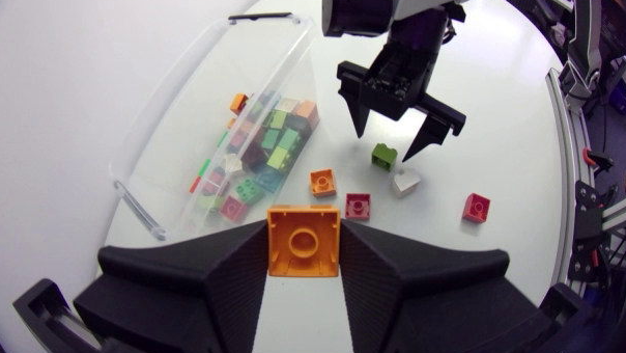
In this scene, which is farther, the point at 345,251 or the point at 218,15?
the point at 218,15

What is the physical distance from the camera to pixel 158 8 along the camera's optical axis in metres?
0.362

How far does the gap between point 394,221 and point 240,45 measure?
340 millimetres

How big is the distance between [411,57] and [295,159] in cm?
22.2

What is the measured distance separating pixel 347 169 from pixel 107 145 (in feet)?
1.726

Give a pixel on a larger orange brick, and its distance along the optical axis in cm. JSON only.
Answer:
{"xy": [304, 240], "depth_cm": 10.6}

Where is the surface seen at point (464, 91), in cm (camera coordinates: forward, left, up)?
(33.9, -27.5, 14.6)

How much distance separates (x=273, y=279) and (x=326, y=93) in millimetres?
316

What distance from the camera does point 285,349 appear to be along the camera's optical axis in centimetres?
26.3

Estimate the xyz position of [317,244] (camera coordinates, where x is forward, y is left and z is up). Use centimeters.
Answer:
(10.2, -0.2, -3.0)

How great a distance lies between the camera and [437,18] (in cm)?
16.0

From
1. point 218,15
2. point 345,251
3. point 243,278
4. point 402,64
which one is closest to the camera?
point 243,278

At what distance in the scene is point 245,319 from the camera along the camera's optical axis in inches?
2.60

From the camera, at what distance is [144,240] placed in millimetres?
377

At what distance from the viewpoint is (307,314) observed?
10.94 inches

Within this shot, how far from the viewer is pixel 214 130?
14.09 inches

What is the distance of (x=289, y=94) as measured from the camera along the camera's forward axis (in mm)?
257

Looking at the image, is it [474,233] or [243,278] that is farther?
[474,233]
